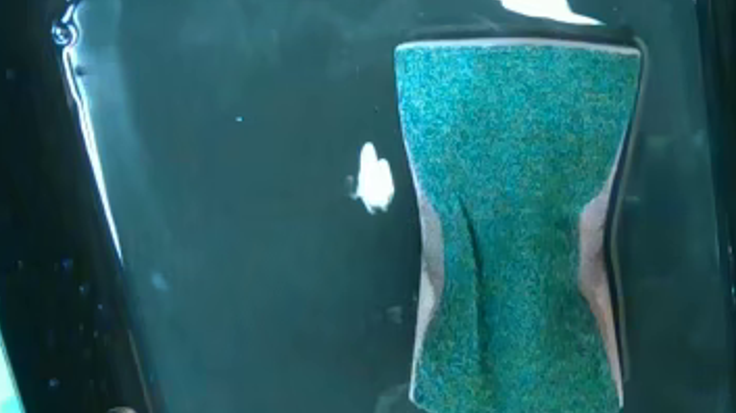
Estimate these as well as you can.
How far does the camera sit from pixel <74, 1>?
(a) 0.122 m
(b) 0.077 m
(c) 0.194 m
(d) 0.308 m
c
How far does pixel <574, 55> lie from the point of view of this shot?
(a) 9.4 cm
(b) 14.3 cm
b
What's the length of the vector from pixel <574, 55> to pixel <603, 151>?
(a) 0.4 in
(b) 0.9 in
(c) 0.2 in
b
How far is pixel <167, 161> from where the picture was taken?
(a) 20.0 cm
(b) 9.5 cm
a
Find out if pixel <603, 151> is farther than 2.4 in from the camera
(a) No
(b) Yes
b
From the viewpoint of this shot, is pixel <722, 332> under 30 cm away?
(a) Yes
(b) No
a
